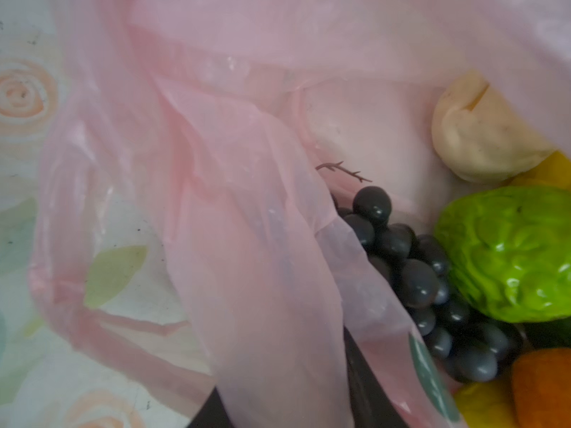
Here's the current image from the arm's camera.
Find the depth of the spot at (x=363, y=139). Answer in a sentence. Judging by eye, the spot at (x=363, y=139) is 6.2 inches from the camera.
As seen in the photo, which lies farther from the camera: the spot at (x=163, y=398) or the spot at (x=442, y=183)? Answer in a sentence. Of the pair the spot at (x=163, y=398) and the spot at (x=442, y=183), the one farther out is the spot at (x=442, y=183).
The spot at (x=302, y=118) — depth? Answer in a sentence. The camera is separated from the spot at (x=302, y=118) by 5.9 inches.
